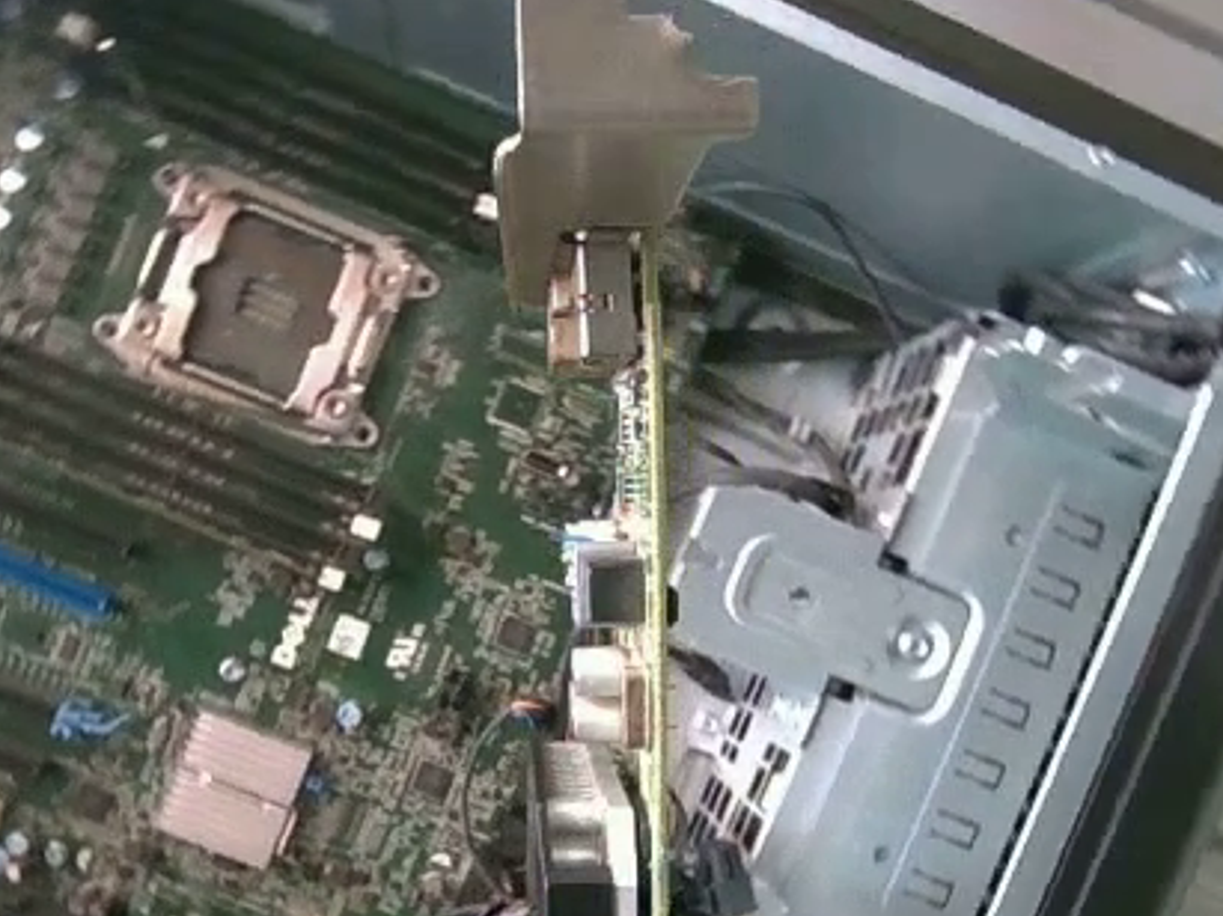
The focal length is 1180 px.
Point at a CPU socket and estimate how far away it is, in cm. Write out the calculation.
Location: (269, 298)
Opposite edges: (147, 259), (379, 350)
Size in the image = sqrt((379 - 147)^2 + (350 - 259)^2) = 249 px
Real size ≈ 8.4 cm
Depth = focal length * real size / size in the image = 1180 * 8.4 / 249 = 39.8 cm
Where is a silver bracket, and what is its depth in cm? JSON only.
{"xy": [620, 120], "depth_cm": 12.8}
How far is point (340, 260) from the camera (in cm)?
40.0
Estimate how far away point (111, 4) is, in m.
0.387
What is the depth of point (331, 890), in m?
0.412
